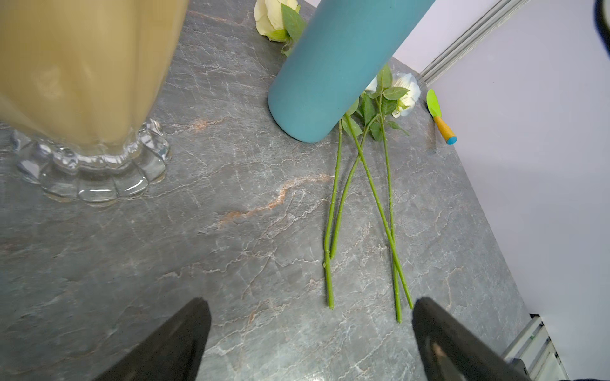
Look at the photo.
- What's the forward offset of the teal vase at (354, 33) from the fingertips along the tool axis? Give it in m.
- The teal vase at (354, 33): 0.166 m.
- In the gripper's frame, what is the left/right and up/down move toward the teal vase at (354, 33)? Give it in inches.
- You'd move 1.6 in right and 4.6 in up.
